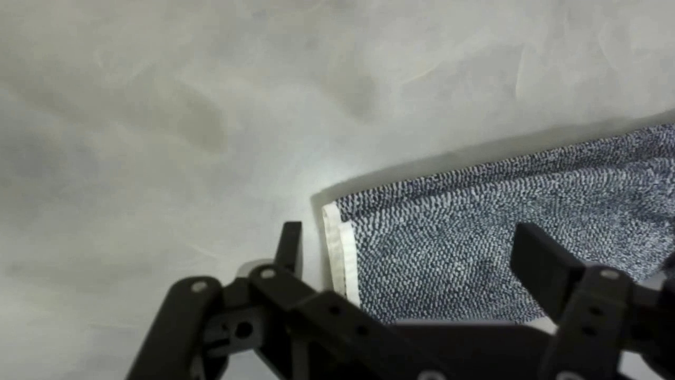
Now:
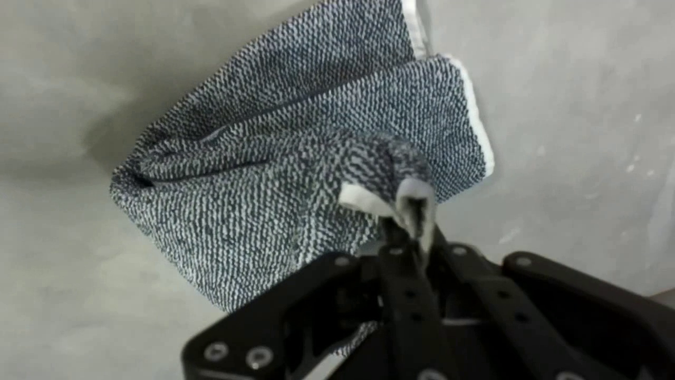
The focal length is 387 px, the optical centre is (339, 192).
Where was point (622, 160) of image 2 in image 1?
out of view
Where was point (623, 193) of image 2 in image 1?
out of view
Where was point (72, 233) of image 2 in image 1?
out of view
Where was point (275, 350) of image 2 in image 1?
on the gripper
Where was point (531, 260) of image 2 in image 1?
on the gripper
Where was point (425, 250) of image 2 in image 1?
on the gripper
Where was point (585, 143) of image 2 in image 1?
out of view
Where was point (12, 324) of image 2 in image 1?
out of view
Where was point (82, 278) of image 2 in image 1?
out of view
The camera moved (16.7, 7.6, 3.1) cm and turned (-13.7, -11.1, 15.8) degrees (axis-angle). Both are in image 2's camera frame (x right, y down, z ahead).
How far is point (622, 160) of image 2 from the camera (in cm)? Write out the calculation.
Match in image 1: out of view, so can't triangulate
Depth: about 36.3 cm
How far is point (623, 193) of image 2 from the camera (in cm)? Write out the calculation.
Match in image 1: out of view, so can't triangulate
Depth: about 38.8 cm
